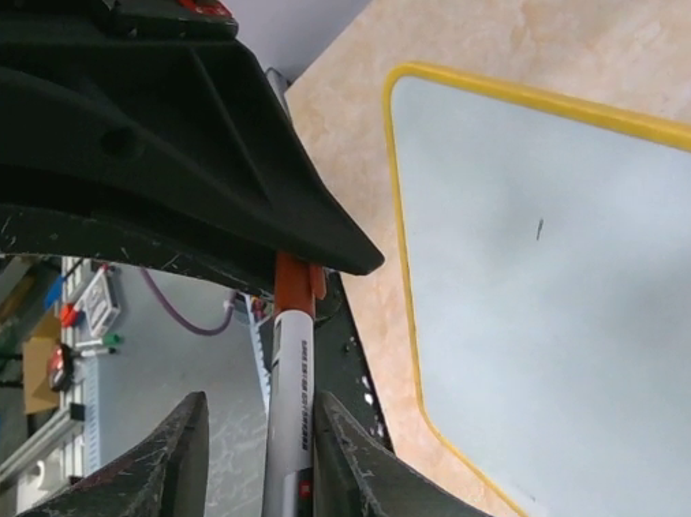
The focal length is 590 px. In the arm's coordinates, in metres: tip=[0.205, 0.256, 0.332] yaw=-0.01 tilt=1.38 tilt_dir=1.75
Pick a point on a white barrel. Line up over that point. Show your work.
White barrel: at (288, 385)
Spot straight below the gripper: (588, 496)
Error right in the image ≈ 0.015 m, ignoring height (the point only appears left of the landing spot because of the viewpoint)
Error up in the image ≈ 0.000 m
Image right, in the arm's axes = (cos(yaw), sin(yaw)) = (cos(-0.01), sin(-0.01)) = (1.000, -0.010)
Image up, in the arm's axes = (-sin(yaw), cos(yaw)) = (0.010, 1.000)
Move = error right · image right + error up · image up = 0.015 · (1.000, -0.010) + 0.000 · (0.010, 1.000) = (0.015, 0.000) m
Goal = tip + move = (0.205, 0.256) + (0.015, 0.000) = (0.220, 0.256) m
Distance to move = √(0.015² + 0.000²) = 0.015 m
Lined up before the move (within 0.02 m)? 0.015 < 0.02, so yes
